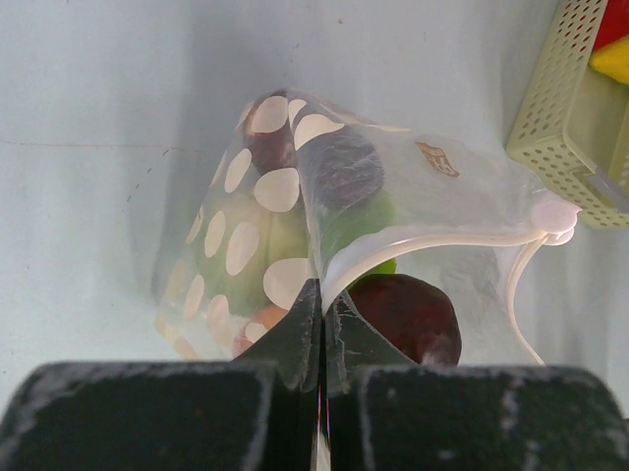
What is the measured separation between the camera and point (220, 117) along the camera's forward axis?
1.172 feet

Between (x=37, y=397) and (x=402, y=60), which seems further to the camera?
(x=402, y=60)

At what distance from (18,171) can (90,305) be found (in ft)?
0.34

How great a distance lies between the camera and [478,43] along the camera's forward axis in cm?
49.1

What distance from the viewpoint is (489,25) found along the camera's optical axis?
1.645ft

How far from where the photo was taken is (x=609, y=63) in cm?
55.0

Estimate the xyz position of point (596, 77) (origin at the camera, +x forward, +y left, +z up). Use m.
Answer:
(0.581, -0.401, 0.226)

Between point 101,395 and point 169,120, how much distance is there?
1.110 feet

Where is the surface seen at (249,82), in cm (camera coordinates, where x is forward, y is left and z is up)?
(36.9, 5.6, 13.3)

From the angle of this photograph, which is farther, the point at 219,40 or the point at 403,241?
the point at 219,40

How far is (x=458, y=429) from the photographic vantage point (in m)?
0.03

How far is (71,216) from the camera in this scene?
1.009ft

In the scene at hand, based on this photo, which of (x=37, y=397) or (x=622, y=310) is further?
(x=622, y=310)

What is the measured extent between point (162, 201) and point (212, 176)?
0.148ft

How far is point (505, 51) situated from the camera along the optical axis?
20.07 inches

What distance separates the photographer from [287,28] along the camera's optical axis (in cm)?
38.7

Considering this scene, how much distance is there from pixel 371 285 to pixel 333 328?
0.15 m
